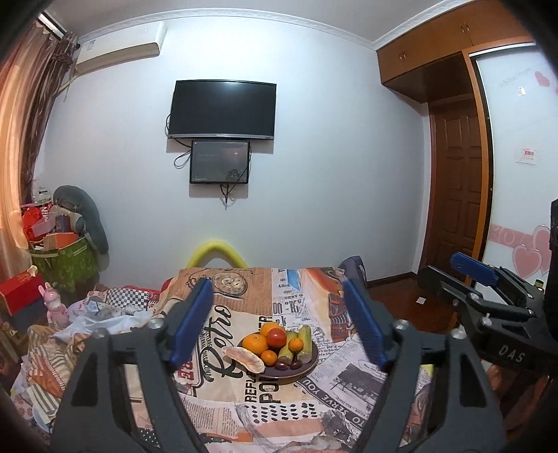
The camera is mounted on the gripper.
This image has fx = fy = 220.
How much greater is the camera distance to the spot at x=333, y=148 than to the fruit plate at x=307, y=365? In m, please. Just the number. -> 1.18
How much greater is the camera distance to the spot at x=428, y=216 than to the spot at x=115, y=166? In m, please. Just the number. -> 0.73
How much greater is the camera distance to the spot at x=203, y=202 than to the spot at x=340, y=275? In m, please. Just the number. -> 0.47
How much greater is the camera distance to the spot at x=395, y=174 than to the spot at x=248, y=194? In m, please. Just the number. -> 0.31
need distance the fruit plate at x=307, y=365 to the spot at x=395, y=174
In m, please. Just the number. -> 1.90
Find the real distance, not the image one, between the spot at x=203, y=202 and the spot at x=340, y=275. In m, please. Just the number. -> 1.00
